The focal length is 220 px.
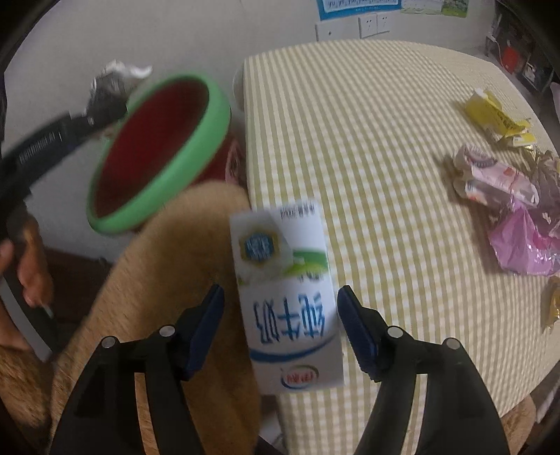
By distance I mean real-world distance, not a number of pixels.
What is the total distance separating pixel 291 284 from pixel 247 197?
0.207ft

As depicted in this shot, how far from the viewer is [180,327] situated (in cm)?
7.5

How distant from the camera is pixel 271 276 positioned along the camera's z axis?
0.101m

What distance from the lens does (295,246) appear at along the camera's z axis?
0.103 metres

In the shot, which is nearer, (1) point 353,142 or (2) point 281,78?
(1) point 353,142

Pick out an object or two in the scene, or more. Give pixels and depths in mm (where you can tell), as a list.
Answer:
- yellow wrapper (494,114)
- crumpled pink-and-white packet (496,176)
- table (378,147): 126 mm
- white milk carton (285,290): 99 mm
- pink bag (525,241)

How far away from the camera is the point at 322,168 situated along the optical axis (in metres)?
0.130

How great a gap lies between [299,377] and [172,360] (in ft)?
0.203

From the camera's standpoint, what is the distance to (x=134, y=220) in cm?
14.5

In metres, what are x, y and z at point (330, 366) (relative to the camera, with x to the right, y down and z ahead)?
(0.025, 0.064, 0.090)

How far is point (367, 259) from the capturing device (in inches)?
4.33

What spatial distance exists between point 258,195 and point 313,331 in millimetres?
85

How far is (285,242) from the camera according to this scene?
0.104m

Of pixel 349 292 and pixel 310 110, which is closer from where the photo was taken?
pixel 349 292

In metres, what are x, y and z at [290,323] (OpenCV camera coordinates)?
(0.005, 0.041, 0.095)

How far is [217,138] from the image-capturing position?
0.159m

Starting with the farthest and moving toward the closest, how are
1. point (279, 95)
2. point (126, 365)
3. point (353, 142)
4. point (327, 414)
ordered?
point (279, 95) → point (353, 142) → point (327, 414) → point (126, 365)

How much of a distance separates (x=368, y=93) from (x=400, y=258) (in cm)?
13.7
